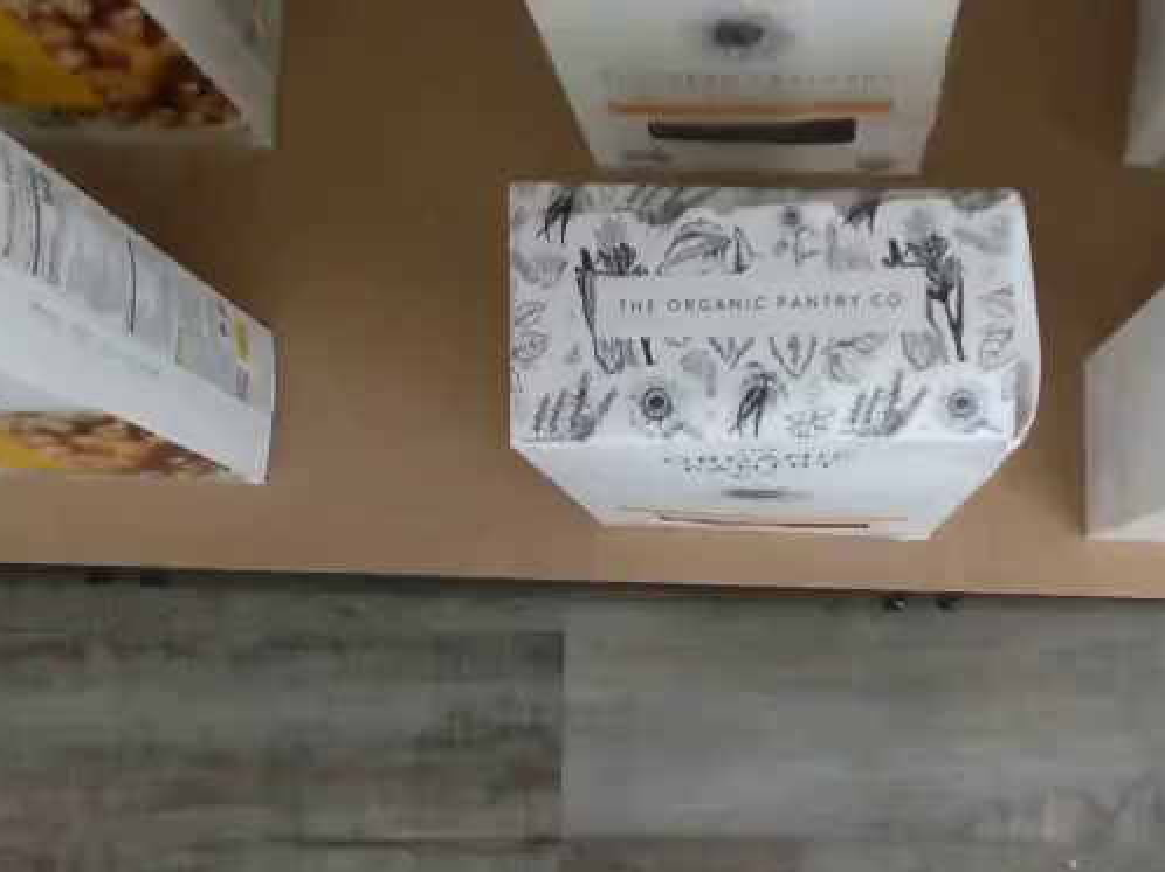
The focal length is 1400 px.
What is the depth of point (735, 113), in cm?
46.5
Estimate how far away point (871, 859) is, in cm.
56.9
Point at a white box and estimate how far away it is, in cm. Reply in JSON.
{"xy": [745, 361], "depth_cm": 32.9}
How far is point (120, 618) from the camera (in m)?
0.60
